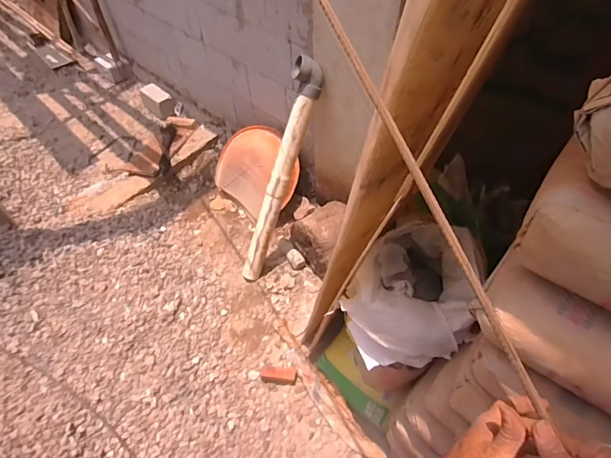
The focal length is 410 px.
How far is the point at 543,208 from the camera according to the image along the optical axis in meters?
0.42

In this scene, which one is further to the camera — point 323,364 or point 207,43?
point 207,43

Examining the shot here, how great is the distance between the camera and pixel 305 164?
1.91 meters

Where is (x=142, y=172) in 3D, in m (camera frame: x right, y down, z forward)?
(-0.890, -0.309, 2.198)

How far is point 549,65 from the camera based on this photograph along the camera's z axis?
1.02m

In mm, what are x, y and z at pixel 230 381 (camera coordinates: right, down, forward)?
(-281, 564, 1499)

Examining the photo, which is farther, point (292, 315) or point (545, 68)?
point (292, 315)

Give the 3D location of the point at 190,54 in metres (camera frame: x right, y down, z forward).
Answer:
(-0.612, -0.923, 2.135)

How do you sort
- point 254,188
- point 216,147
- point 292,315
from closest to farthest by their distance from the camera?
point 292,315, point 254,188, point 216,147

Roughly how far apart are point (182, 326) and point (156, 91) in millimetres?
1599

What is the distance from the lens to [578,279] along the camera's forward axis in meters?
0.43

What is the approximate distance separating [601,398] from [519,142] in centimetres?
89.2

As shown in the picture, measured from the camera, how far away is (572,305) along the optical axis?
0.49 meters

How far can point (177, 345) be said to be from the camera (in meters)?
1.50

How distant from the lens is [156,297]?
5.270 ft

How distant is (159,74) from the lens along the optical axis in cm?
254.9

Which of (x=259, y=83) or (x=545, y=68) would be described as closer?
(x=545, y=68)

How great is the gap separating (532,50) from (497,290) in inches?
30.96

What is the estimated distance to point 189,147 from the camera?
2349 mm

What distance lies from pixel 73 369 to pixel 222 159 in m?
1.11

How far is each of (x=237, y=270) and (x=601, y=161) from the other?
1.61 metres

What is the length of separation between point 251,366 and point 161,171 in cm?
117.3

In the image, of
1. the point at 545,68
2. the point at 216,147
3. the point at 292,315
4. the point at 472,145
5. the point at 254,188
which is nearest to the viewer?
the point at 545,68
